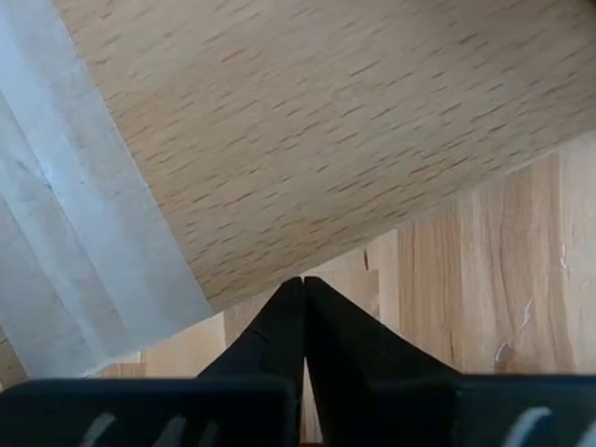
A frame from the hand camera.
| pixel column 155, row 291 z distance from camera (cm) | 8.2 |
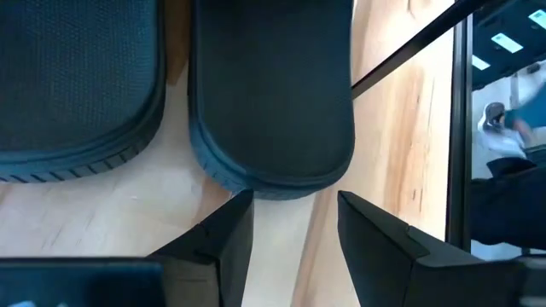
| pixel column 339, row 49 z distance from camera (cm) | 14.6 |
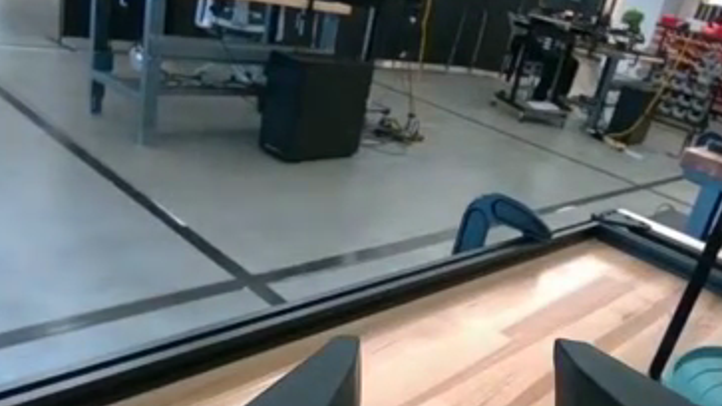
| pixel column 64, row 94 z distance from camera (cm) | 401.8 |
